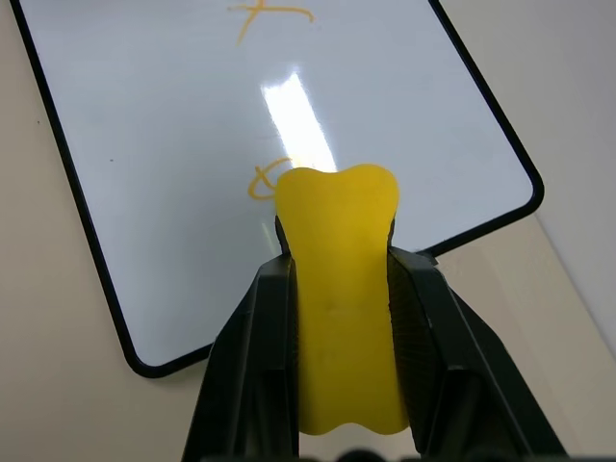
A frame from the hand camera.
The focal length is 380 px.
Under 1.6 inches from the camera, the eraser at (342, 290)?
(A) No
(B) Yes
A
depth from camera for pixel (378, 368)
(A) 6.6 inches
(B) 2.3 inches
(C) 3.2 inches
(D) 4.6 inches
C
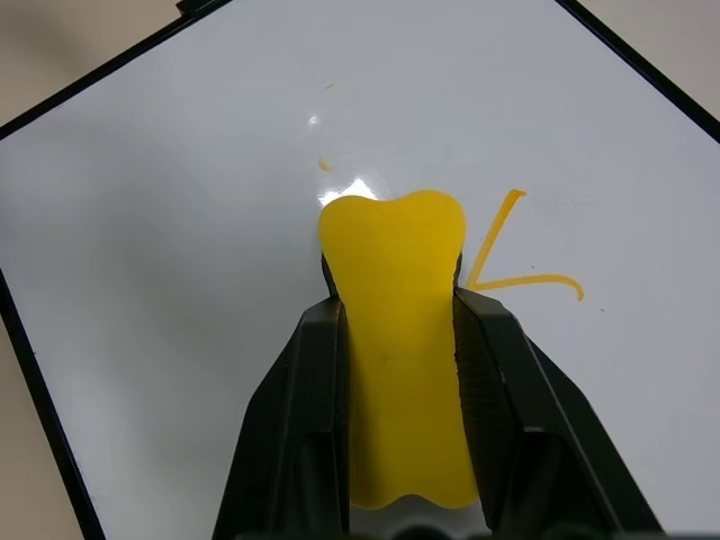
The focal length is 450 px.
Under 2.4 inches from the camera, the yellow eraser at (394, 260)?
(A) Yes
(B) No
B
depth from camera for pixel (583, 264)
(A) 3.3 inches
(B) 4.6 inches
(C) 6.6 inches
B
